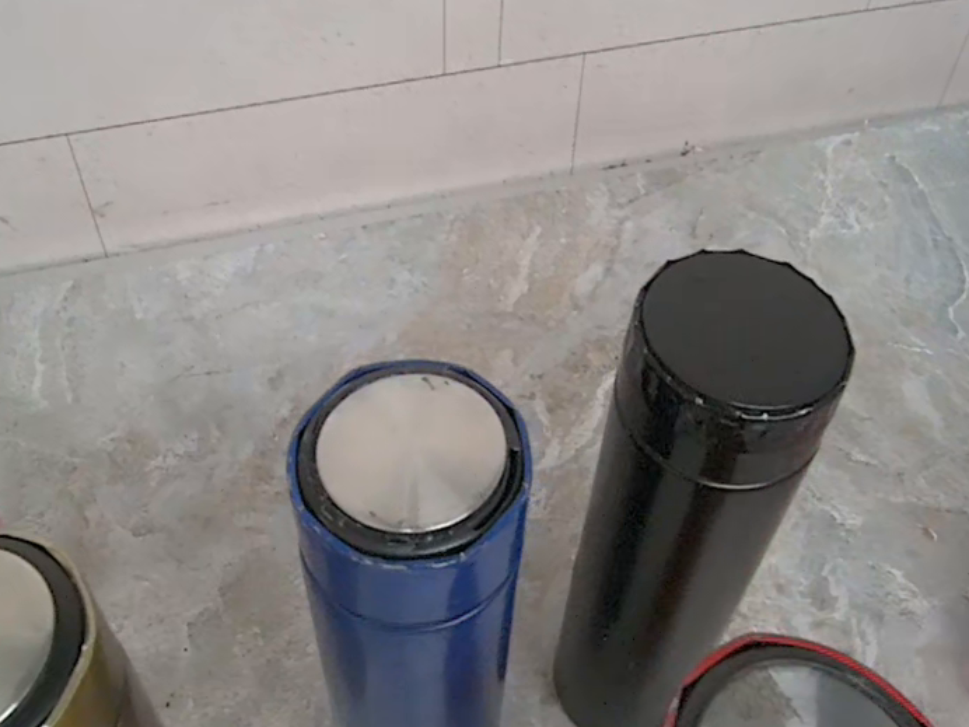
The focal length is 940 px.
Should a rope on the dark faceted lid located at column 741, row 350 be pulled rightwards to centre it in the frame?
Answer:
no
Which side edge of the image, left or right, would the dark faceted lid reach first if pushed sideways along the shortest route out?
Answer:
right
